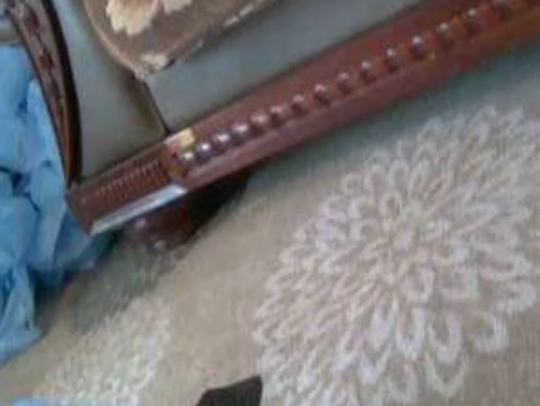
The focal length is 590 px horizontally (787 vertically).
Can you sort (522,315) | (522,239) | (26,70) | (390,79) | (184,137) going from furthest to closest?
(26,70) → (184,137) → (390,79) → (522,239) → (522,315)

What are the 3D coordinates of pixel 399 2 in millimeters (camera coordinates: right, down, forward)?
(175, -203, 784)

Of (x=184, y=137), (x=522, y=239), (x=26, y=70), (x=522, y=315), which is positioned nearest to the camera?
(x=522, y=315)

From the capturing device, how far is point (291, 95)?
2.949 feet

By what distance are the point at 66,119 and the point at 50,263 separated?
1.061 feet

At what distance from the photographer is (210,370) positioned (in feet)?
2.68

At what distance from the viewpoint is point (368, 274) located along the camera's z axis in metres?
0.74

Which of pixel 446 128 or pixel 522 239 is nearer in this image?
pixel 522 239

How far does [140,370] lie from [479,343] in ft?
1.79

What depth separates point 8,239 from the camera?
4.241 ft

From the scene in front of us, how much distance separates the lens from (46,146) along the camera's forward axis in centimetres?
137.8

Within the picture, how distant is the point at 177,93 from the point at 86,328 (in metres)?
0.40

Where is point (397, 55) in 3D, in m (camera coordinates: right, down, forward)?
(0.176, -0.153, 0.801)

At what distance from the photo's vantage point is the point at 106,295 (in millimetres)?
1200

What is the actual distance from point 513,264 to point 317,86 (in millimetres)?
378

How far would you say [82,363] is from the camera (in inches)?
41.75

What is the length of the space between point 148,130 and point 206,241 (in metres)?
0.18

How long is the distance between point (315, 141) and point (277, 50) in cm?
25.1

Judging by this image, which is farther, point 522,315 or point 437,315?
point 437,315

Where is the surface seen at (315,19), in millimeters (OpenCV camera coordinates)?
(66, -194, 835)

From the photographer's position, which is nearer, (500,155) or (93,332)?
(500,155)

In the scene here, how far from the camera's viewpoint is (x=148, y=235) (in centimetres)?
116.8

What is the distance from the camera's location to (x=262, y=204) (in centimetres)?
107.0
